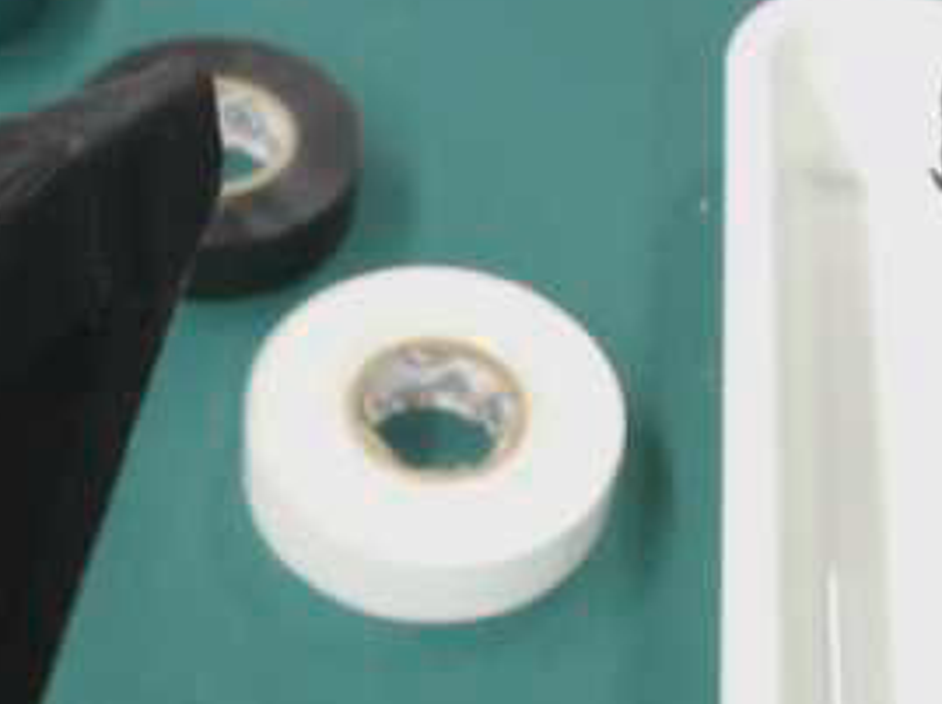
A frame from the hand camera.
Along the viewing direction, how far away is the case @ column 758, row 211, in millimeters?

479

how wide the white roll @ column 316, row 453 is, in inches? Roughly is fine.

3

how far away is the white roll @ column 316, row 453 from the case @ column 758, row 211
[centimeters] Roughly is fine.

11

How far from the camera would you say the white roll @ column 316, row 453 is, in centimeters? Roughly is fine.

44

